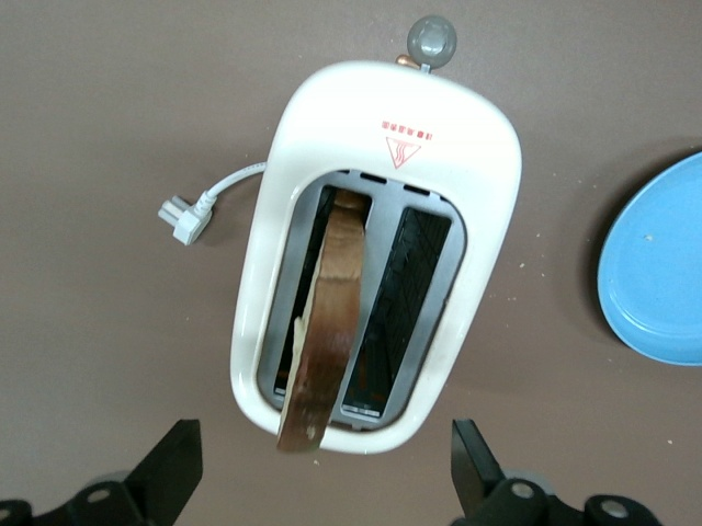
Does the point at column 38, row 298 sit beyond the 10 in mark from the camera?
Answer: Yes.
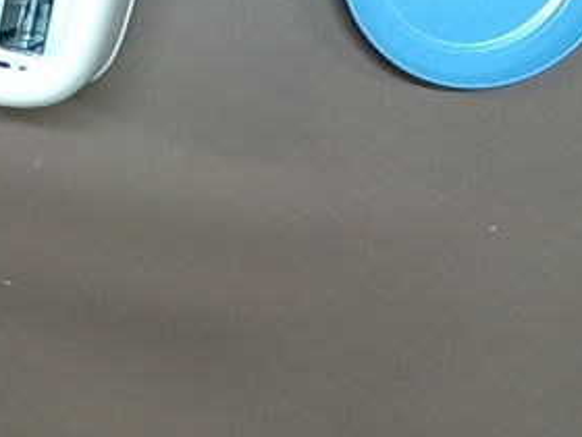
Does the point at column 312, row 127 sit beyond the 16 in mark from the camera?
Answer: Yes.
